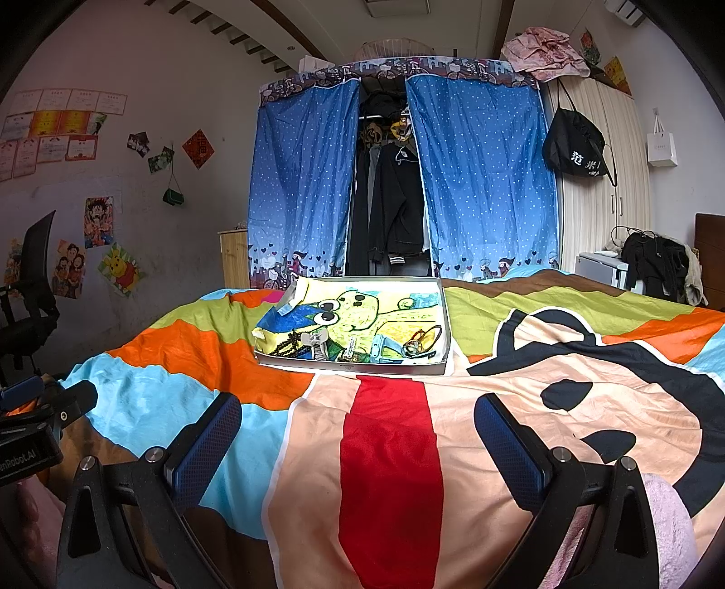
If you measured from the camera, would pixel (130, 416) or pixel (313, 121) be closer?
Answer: pixel (130, 416)
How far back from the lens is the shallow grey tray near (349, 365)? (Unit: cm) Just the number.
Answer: 46.2
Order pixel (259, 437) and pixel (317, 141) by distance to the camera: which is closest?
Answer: pixel (259, 437)
